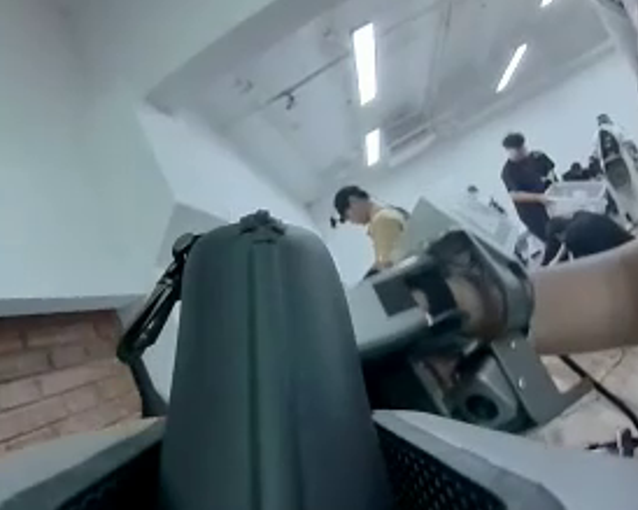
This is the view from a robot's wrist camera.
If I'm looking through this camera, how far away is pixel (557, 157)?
About 4.3 m from the camera.
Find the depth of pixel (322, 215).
Pixel (322, 215) sits about 5.3 m away.
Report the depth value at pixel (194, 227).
1.3 m.
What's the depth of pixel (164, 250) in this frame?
About 1.1 m from the camera.
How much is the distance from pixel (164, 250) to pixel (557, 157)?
Estimated: 5.2 m.
